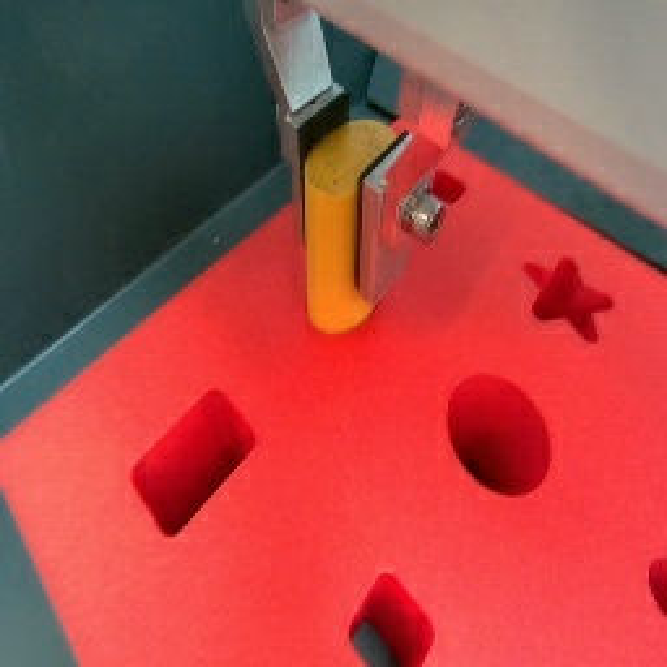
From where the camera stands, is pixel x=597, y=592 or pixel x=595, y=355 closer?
Pixel x=597, y=592.

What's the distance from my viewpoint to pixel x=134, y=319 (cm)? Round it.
It's roughly 22 centimetres from the lens.

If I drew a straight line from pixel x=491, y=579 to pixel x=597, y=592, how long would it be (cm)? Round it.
roughly 3 centimetres

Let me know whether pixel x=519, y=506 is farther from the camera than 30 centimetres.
Nope

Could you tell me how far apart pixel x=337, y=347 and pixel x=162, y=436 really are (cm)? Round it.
Straight line: 6 centimetres.

